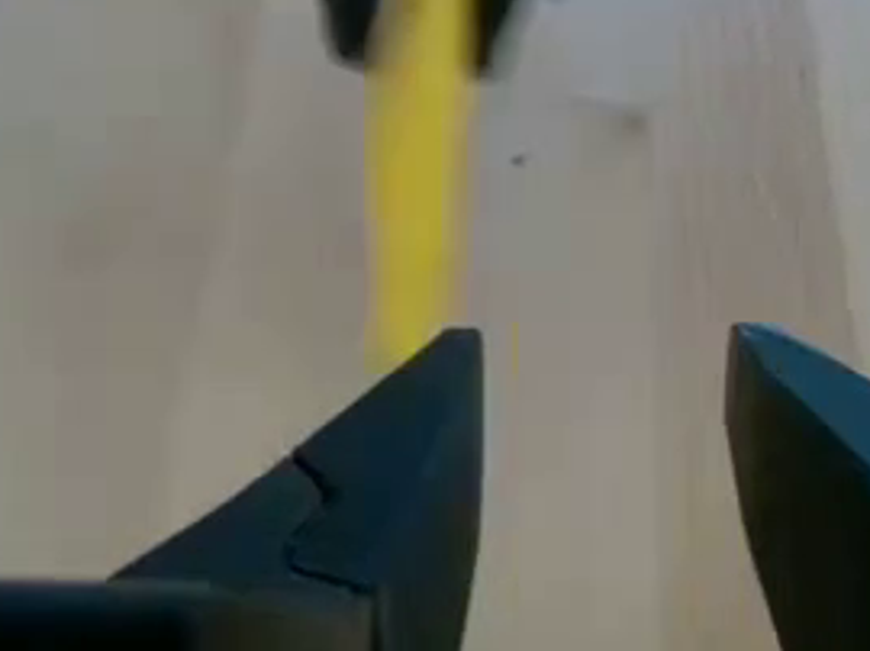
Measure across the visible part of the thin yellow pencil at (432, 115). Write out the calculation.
True size ~ 1.6 cm
Edge pixels: (367, 114), (470, 117)
Size in the image = sqrt((470 - 367)**2 + (117 - 114)**2) = 103 px
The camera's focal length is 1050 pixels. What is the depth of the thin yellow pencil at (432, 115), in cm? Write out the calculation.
Distance = focal length * true size / size in the image = 1050 * 1.6 / 103 = 16.3 cm
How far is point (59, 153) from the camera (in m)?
0.218
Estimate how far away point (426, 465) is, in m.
0.079
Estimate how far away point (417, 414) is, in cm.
8.5
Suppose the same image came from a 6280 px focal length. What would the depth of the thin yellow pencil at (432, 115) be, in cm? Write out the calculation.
Distance = focal length * true size / size in the image = 6280 * 1.6 / 103 = 97.6 cm
